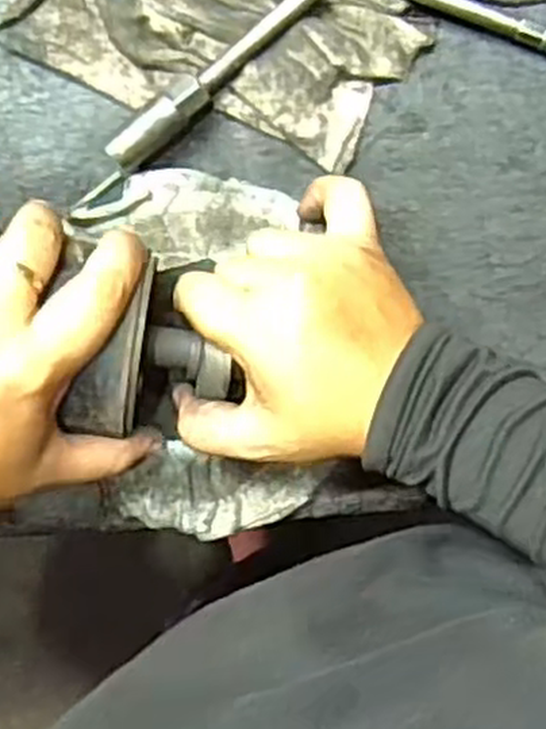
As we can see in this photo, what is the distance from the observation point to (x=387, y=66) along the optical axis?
1.345ft

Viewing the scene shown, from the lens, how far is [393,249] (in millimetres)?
432

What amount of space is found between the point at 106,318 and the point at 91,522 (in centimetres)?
13.2

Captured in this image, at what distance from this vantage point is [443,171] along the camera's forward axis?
42.3cm

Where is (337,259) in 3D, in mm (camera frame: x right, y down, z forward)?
(27, -43, 371)

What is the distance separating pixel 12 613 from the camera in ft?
4.21

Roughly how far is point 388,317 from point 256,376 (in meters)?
0.06

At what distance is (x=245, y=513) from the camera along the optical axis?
0.42 metres

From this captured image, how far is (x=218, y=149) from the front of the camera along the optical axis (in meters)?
0.42

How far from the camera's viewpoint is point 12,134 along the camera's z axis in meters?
0.43

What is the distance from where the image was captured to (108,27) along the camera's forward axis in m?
0.41

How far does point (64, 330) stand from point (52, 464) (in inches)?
2.33

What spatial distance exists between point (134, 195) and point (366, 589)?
206 mm

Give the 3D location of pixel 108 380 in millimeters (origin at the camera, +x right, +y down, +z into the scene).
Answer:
(-60, 5, 359)

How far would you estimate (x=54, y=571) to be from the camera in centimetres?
128.3

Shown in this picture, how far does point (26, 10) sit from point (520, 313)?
0.858 ft

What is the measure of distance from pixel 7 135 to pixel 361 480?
225mm

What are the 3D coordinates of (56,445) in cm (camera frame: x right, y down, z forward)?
(-8.0, 3.0, 36.4)
